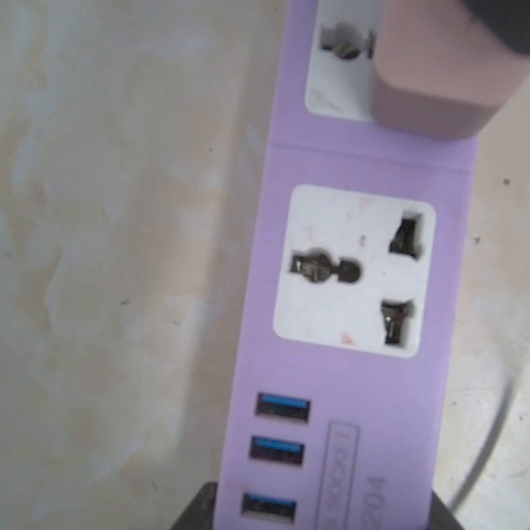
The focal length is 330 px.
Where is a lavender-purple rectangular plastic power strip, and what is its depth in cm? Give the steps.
Pixel: (360, 484)
Edges: (247, 288), (453, 316)
Span in pixels = √((453 - 247)² + (316 - 288)²) = 208 px
True span ≈ 4.4 cm
Distance = focal length × true span / span in pixels = 330 × 4.4 / 208 = 7.0 cm
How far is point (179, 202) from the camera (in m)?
0.100
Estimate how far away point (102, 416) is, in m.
0.098
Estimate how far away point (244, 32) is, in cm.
10.2
